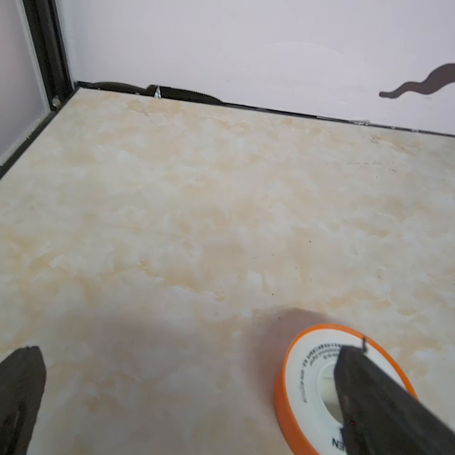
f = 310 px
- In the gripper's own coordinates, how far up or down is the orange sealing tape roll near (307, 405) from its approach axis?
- Down 8.4 centimetres.
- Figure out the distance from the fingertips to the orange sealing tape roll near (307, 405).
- 11.5 centimetres.
